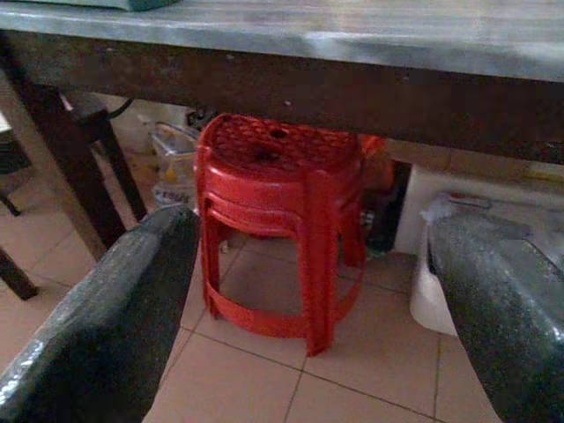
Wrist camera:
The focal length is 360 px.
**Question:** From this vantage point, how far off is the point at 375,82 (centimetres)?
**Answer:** 30.0

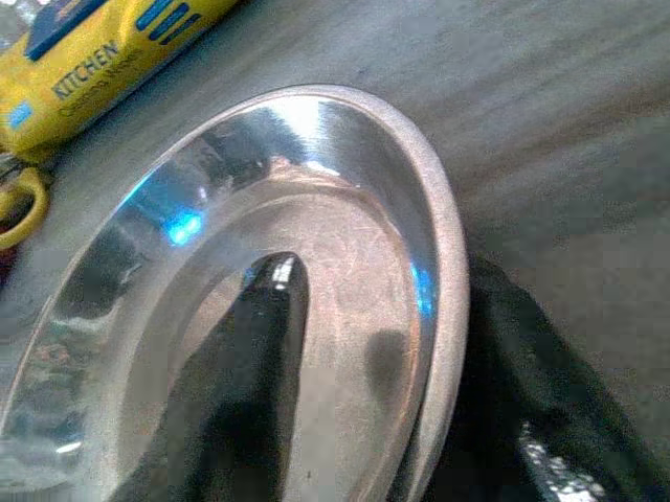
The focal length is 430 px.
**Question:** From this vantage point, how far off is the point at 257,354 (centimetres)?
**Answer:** 6.5

